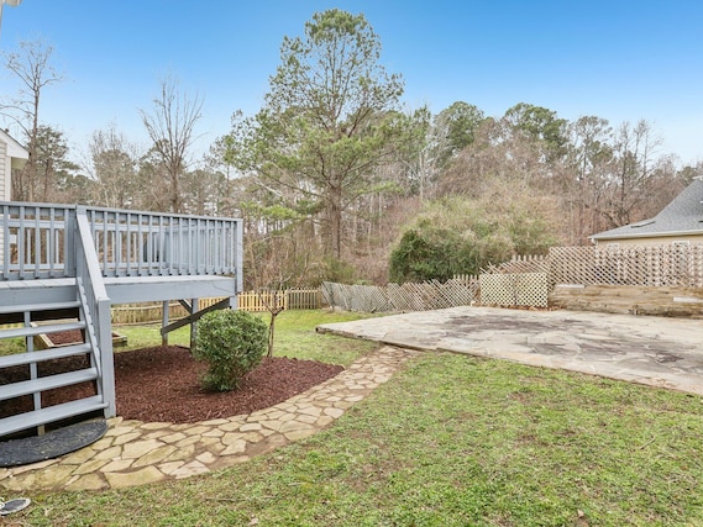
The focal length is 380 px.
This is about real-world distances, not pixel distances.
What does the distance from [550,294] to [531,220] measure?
12.0 feet

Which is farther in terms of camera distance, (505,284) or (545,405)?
(505,284)

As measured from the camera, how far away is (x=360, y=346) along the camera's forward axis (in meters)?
6.21

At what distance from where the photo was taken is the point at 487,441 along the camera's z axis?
2698 mm

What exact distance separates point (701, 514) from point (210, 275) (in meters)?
5.36

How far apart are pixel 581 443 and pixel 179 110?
17.0 meters

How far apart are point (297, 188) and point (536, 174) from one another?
1453cm

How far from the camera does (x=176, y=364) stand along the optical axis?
5255mm

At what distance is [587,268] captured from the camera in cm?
1041

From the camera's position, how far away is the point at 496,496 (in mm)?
2042

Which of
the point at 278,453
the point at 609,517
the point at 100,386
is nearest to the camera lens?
the point at 609,517

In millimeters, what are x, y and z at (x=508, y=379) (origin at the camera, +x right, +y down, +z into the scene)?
(1738, 1282, 4127)

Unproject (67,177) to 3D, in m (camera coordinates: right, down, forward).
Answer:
(-15.87, -4.85, 21.44)

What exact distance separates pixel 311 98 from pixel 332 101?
90 cm

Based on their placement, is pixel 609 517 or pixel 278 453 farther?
pixel 278 453

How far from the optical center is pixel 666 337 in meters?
6.09

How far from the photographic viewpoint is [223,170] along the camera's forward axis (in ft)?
72.1

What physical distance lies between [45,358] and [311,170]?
543 inches

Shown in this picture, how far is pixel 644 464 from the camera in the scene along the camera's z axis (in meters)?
2.32

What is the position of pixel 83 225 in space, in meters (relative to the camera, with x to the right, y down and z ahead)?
(-2.81, -0.40, 4.02)

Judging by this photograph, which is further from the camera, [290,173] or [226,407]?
[290,173]

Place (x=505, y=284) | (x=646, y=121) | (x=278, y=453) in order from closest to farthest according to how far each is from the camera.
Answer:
(x=278, y=453), (x=505, y=284), (x=646, y=121)

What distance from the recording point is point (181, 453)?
2631 mm
